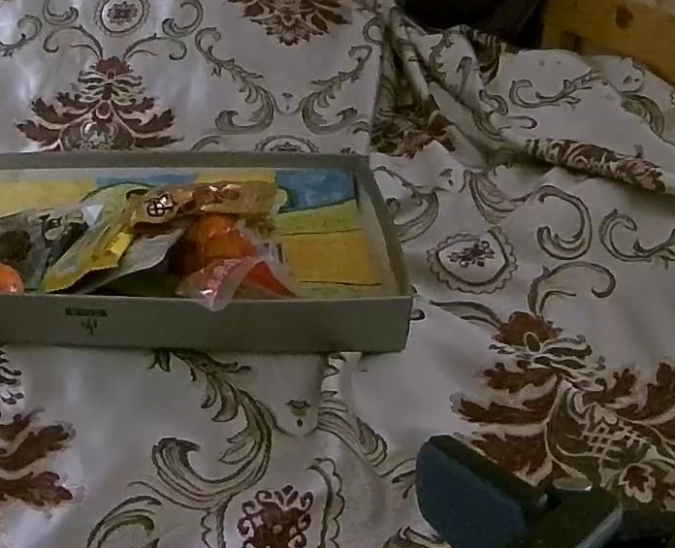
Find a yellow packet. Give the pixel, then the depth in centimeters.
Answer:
(92, 259), 41.8 centimeters

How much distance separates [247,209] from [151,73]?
1.271 ft

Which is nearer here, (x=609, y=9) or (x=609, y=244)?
(x=609, y=244)

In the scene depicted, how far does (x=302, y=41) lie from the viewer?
82.9 cm

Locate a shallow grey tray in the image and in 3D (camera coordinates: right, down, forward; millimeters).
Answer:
(136, 329), at (-113, 31, 398)

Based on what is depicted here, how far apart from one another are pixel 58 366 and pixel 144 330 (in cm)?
5.6

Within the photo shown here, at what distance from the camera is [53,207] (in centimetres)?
57.2

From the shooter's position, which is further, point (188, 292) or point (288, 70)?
point (288, 70)

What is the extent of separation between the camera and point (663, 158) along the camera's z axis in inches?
21.14

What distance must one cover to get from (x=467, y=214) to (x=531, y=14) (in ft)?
1.407

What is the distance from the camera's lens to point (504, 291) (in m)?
0.485

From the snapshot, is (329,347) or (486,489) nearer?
(486,489)

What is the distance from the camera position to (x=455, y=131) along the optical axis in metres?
0.730

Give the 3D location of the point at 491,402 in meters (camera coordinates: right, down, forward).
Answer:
(0.087, 0.069, 0.392)

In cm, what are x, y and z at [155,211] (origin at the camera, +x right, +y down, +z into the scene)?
(-11.7, -4.0, 45.9)

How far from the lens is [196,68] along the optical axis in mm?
779

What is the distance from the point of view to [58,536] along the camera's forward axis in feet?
0.952

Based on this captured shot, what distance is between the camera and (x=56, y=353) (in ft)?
1.314

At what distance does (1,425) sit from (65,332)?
0.071 meters
